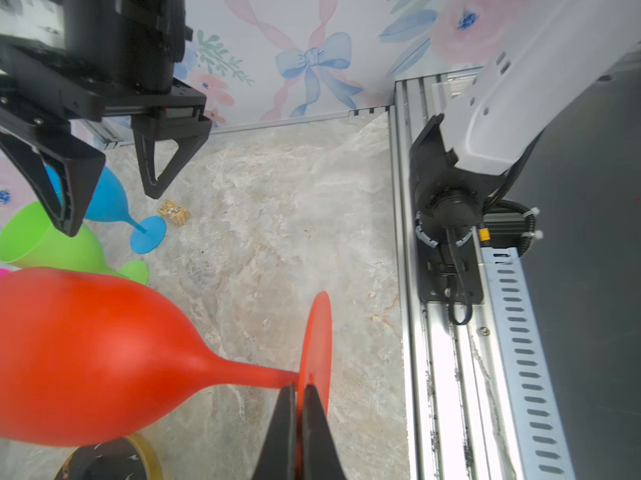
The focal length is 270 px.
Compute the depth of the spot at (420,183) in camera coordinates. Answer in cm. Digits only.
28.7

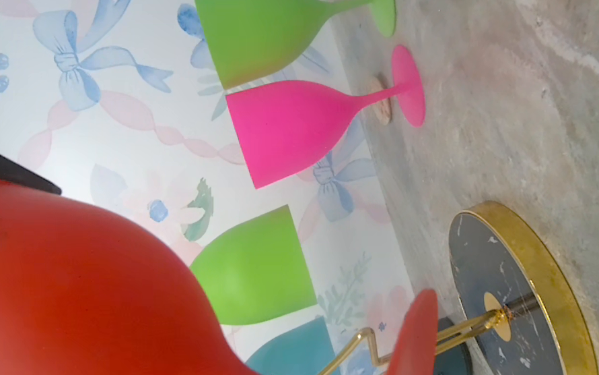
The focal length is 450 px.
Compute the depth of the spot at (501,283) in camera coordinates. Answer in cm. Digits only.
29.7

